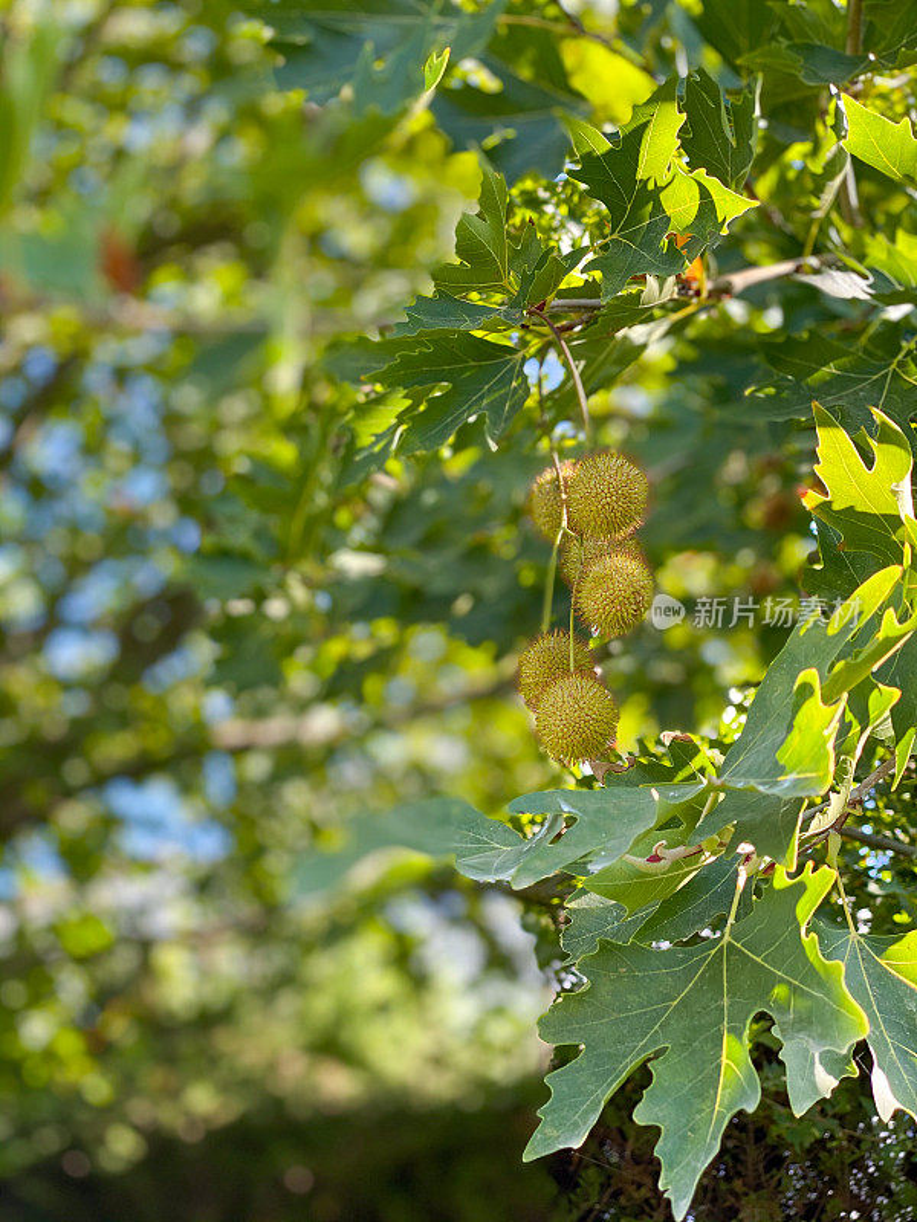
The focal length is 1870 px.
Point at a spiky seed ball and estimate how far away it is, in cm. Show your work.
Location: (576, 718)
Endpoints: (566, 762), (587, 675)
Size in pixels = √((587 - 566)² + (762 - 675)²) = 89 px
Actual size ≈ 2.6 cm
Distance from the camera = focal length × actual size / size in pixels = 1870 × 2.6 / 89 = 54.6 cm
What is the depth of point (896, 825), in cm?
54.7
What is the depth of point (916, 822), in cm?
55.0
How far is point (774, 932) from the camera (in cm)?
48.5
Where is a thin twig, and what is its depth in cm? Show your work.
Location: (712, 292)
Endpoints: (535, 310), (823, 265)
Size in pixels = √((823 - 535)² + (310 - 265)²) = 291 px
Actual size ≈ 10.3 cm
Distance from the camera = focal length × actual size / size in pixels = 1870 × 10.3 / 291 = 66.2 cm
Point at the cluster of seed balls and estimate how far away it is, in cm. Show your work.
Location: (596, 598)
Endpoints: (566, 762), (602, 451)
Size in pixels = √((602 - 566)² + (762 - 451)²) = 313 px
Actual size ≈ 9.7 cm
Distance from the camera = focal length × actual size / size in pixels = 1870 × 9.7 / 313 = 58.0 cm
